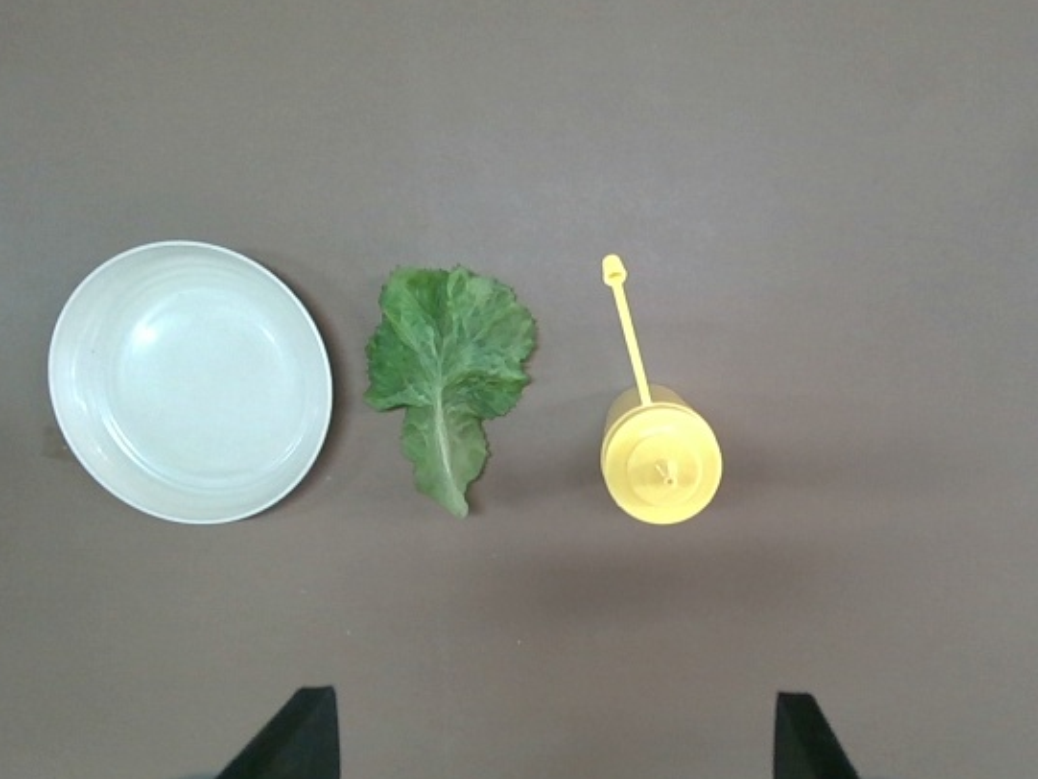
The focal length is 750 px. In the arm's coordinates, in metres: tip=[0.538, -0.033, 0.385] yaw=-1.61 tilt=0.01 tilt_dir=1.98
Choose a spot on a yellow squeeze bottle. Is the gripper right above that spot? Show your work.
Yellow squeeze bottle: at (660, 461)
Going straight down, the gripper lands at: (596, 459)
Gap right in the image ~ 0.036 m
Gap up in the image ~ 0.023 m
Image right, in the arm's axes = (cos(yaw), sin(yaw)) = (cos(-1.61), sin(-1.61)) = (-0.039, -0.999)
Image up, in the arm's axes = (-sin(yaw), cos(yaw)) = (0.999, -0.039)
Move = gap right * image right + gap up * image up = 0.036 * (-0.039, -0.999) + 0.023 * (0.999, -0.039) = (0.022, -0.037) m
Target = tip + move = (0.538, -0.033) + (0.022, -0.037) = (0.560, -0.070) m
Distance to move = sqrt(0.022**2 + (-0.037)**2) = 0.043 m
Lined up (within 0.02 m)? 0.043 >= 0.02, so no
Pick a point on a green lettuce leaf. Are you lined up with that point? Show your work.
Green lettuce leaf: at (451, 342)
Going straight down, the gripper lands at: (596, 459)
Gap right in the image ~ -0.099 m
Gap up in the image ~ 0.086 m
Image right, in the arm's axes = (cos(yaw), sin(yaw)) = (cos(-1.61), sin(-1.61)) = (-0.039, -0.999)
Image up, in the arm's axes = (-sin(yaw), cos(yaw)) = (0.999, -0.039)
Move = gap right * image right + gap up * image up = -0.099 * (-0.039, -0.999) + 0.086 * (0.999, -0.039) = (0.090, 0.096) m
Target = tip + move = (0.538, -0.033) + (0.090, 0.096) = (0.628, 0.063) m
Distance to move = sqrt(0.090**2 + 0.096**2) = 0.132 m
Lined up (within 0.02 m)? 0.132 >= 0.02, so no
